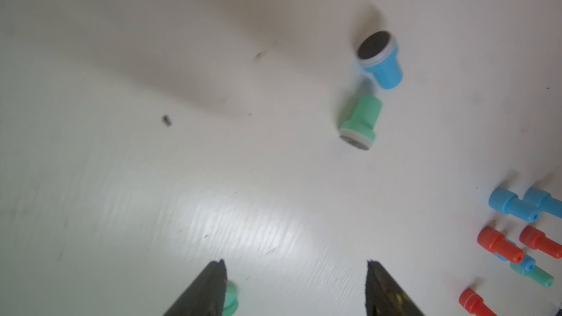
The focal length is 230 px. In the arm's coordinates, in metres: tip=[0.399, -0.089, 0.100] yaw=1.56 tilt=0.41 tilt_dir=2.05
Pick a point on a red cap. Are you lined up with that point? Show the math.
Red cap: at (471, 301)
Where the gripper would land: (254, 187)
Offset right in the picture ≈ 0.282 m
Offset up in the picture ≈ -0.201 m
Picture right, in the arm's axes = (cos(yaw), sin(yaw)) = (cos(1.56), sin(1.56)) = (0.011, 1.000)
Picture up, in the arm's axes = (-sin(yaw), cos(yaw)) = (-1.000, 0.011)
Move = offset right · picture right + offset up · picture up = 0.282 · (0.011, 1.000) + (-0.201) · (-1.000, 0.011) = (0.204, 0.280) m
Target = tip + move = (0.399, -0.089) + (0.204, 0.280) = (0.603, 0.191) m
Distance to move = √(0.204² + 0.280²) = 0.346 m
Lined up (within 0.02 m)? 0.346 ≥ 0.02, so no
